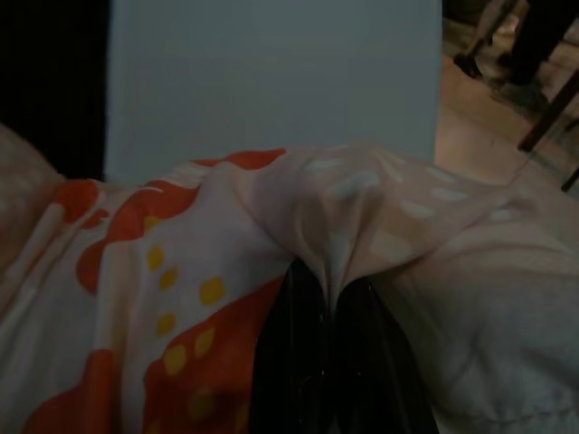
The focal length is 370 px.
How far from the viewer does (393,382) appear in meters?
0.066

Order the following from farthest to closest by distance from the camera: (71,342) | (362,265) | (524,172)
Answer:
(524,172), (71,342), (362,265)

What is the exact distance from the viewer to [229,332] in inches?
4.08

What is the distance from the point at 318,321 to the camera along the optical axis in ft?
0.253

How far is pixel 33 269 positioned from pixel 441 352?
17.2 centimetres

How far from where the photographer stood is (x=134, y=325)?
0.379 ft

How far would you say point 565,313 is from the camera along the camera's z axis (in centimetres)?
8.1

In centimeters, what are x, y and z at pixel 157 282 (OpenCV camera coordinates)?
(-4.4, 2.4, 12.1)

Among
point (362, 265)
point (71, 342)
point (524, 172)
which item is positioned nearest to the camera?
point (362, 265)

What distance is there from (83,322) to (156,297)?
0.029 metres

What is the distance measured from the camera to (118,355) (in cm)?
11.1

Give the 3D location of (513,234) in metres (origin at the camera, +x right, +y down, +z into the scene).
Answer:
(0.067, 0.007, 0.109)

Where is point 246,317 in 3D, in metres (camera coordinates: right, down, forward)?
(-0.013, 0.031, 0.105)

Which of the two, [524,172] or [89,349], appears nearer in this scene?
[89,349]

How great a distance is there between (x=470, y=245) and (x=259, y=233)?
0.065 metres

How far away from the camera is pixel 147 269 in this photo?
0.411 feet

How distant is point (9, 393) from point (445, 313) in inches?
5.52

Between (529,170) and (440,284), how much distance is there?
1.327m

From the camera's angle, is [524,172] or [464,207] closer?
[464,207]

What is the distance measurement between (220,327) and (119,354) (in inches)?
1.36

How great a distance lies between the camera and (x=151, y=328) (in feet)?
0.369

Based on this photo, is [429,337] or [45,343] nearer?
[429,337]

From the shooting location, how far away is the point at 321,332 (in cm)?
7.6
